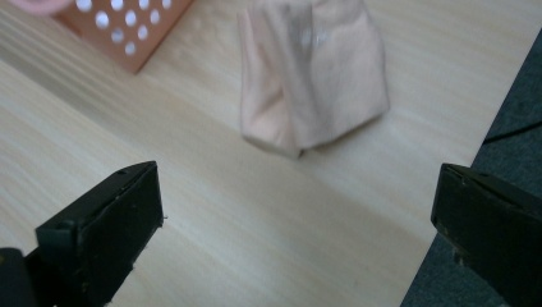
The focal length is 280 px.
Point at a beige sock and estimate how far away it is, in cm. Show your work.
Position in the image: (313, 94)
Endpoints: (243, 78), (384, 75)
Apparent size = √((384 − 243)² + (78 − 75)²) = 141 px
Actual size ≈ 10.2 cm
Distance from the camera = focal length × actual size / apparent size = 280 × 10.2 / 141 = 20.3 cm
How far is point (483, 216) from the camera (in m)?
0.068
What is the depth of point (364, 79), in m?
0.197
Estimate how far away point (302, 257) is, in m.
0.178
